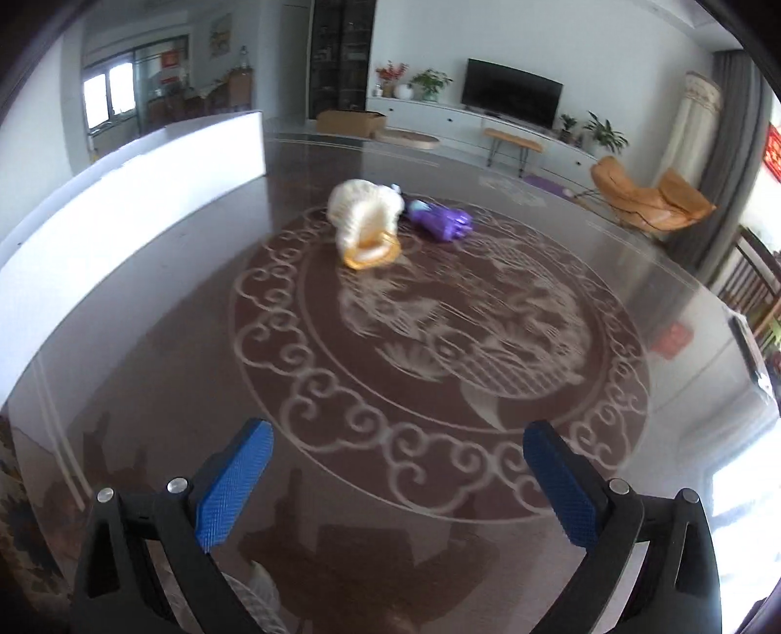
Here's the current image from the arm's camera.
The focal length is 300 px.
Q: How far is the purple toy @ column 448, row 225 from me, looking through this camera, in millimetres? Answer in JSON.
A: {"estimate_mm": 286}
Q: What does the purple toy @ column 448, row 225 measure lengthwise, in millimetres? Answer in JSON.
A: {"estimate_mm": 71}
